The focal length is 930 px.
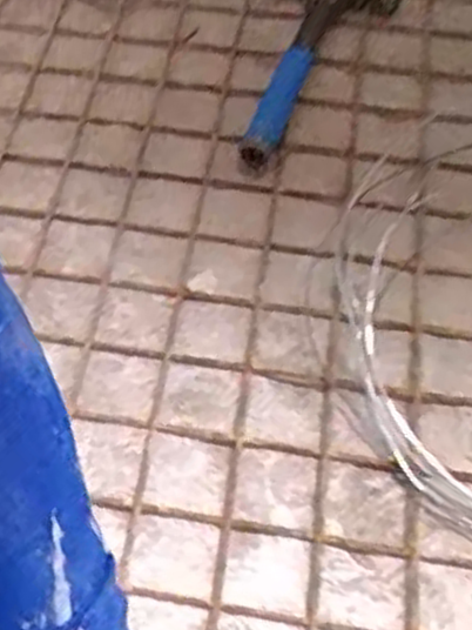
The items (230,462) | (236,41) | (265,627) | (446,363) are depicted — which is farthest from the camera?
(236,41)

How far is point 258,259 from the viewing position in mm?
689

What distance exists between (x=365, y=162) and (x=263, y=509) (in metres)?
0.294

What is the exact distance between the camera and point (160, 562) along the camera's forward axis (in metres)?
0.546

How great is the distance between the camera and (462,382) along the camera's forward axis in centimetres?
63.6

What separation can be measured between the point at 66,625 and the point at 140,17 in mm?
647

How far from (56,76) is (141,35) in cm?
9.4

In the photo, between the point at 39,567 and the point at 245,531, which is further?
the point at 245,531

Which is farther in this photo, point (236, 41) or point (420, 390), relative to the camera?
point (236, 41)

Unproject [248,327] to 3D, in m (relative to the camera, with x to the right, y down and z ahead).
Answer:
(0.008, 0.009, 0.656)

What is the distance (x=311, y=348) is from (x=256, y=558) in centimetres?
15.6

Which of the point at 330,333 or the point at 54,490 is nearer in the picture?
the point at 54,490

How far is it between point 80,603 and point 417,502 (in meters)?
0.283

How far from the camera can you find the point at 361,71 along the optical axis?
0.854 m

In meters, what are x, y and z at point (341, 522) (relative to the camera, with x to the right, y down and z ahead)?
(0.064, 0.127, 0.577)

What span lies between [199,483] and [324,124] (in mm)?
352

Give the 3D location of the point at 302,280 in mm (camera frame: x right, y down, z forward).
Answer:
(47, -25, 675)

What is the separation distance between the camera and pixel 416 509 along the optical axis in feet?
1.892

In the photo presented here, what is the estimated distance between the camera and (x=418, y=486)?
0.585 m

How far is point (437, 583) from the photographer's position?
1.816 ft

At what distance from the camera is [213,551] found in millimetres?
553

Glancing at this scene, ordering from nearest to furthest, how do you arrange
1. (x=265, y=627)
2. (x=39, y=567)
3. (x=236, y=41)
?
(x=39, y=567) → (x=265, y=627) → (x=236, y=41)

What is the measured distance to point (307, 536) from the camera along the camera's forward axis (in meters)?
0.567
